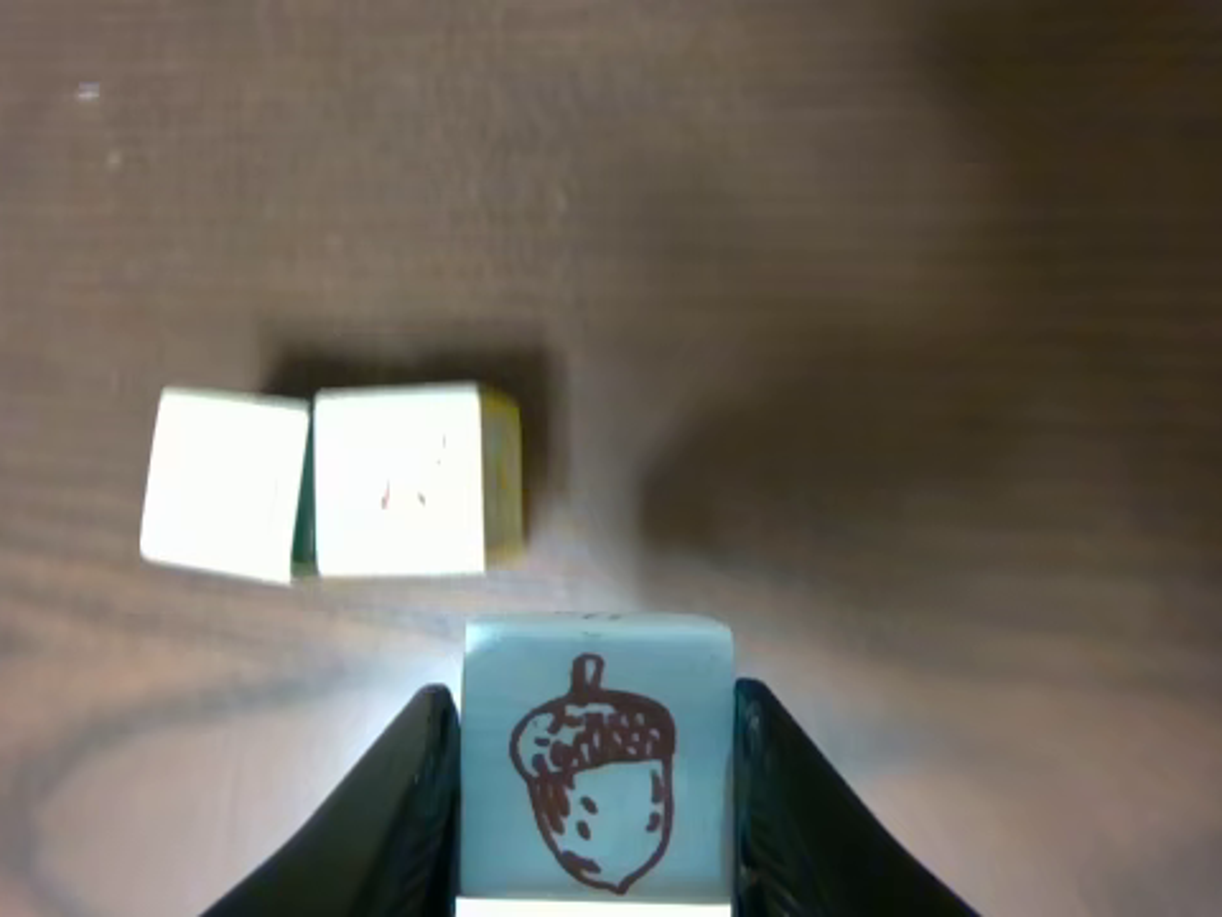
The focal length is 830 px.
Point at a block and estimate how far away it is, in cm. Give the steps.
Pixel: (596, 689)
Edge pixels: (461, 756), (728, 759)
Span in pixels = √((728 - 461)² + (759 - 756)²) = 267 px
Physical span ≈ 2.7 cm
Depth = focal length · physical span / span in pixels = 830 · 2.7 / 267 = 8.4 cm
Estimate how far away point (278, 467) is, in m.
0.146
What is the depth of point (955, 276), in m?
0.158
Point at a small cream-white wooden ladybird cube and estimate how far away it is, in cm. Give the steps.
Pixel: (416, 444)
Edge pixels: (315, 483), (521, 476)
Span in pixels = √((521 - 315)² + (483 - 476)²) = 206 px
Physical span ≈ 3.8 cm
Depth = focal length · physical span / span in pixels = 830 · 3.8 / 206 = 15.3 cm
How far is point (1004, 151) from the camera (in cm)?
15.7
